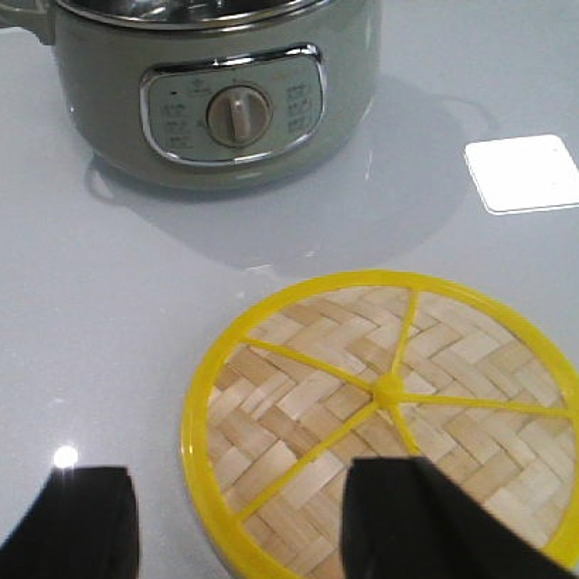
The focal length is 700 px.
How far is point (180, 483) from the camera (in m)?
0.39
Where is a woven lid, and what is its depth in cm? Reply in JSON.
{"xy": [358, 364], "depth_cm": 38.2}
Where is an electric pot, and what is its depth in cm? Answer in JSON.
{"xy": [191, 92], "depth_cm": 43.7}
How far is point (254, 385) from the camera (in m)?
0.39
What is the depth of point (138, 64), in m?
0.44
